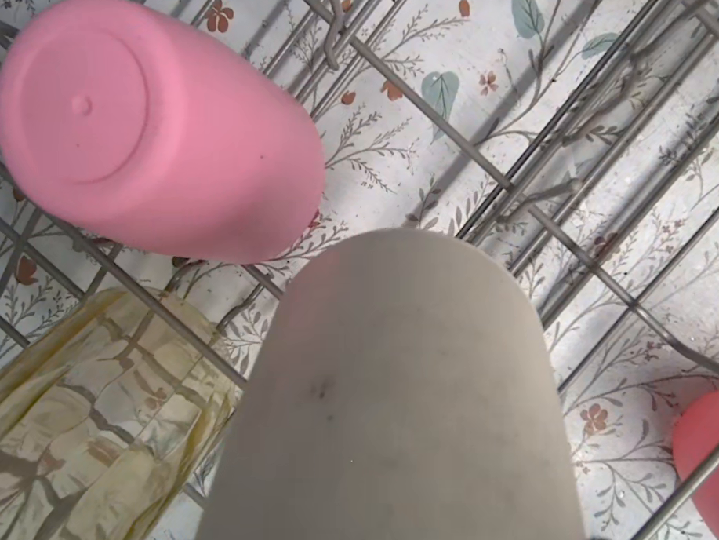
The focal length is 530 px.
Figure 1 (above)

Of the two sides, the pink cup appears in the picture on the left.
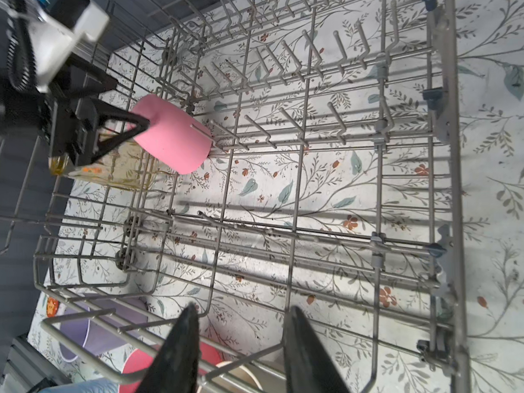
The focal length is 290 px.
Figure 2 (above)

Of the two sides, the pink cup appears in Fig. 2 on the left.
